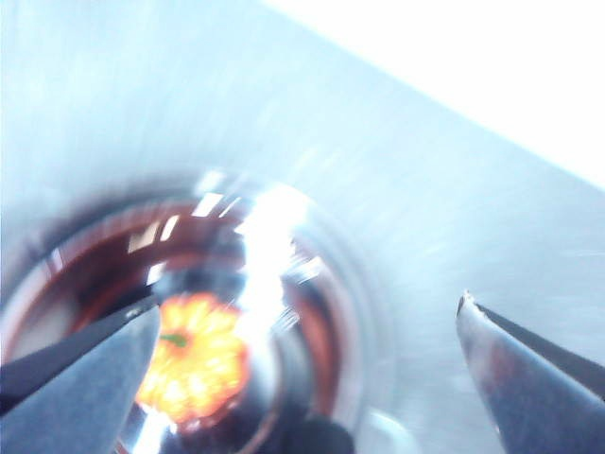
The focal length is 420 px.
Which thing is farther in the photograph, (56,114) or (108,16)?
(108,16)

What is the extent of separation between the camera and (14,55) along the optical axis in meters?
0.494

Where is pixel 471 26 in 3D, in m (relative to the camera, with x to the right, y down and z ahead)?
(0.193, -0.240, 0.514)

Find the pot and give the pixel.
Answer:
[312,274]

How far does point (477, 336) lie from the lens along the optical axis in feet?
0.380

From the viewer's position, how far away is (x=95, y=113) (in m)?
0.474

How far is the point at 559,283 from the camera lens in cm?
46.0

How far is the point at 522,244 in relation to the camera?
18.77 inches

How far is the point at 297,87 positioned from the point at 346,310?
35.5 centimetres

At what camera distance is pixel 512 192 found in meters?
0.510

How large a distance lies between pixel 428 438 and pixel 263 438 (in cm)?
14.8

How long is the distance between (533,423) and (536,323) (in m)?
0.388

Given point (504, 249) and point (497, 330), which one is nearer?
point (497, 330)

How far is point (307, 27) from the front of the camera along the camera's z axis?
60.0 centimetres

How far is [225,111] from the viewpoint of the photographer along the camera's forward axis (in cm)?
50.5

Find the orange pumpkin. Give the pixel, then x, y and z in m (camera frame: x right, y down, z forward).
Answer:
(194,359), at (-0.073, 0.085, 0.271)

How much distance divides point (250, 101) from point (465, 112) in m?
0.281

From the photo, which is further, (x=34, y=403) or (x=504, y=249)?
(x=504, y=249)

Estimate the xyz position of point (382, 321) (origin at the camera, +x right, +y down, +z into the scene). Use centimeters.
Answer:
(7.0, 9.3, 41.3)
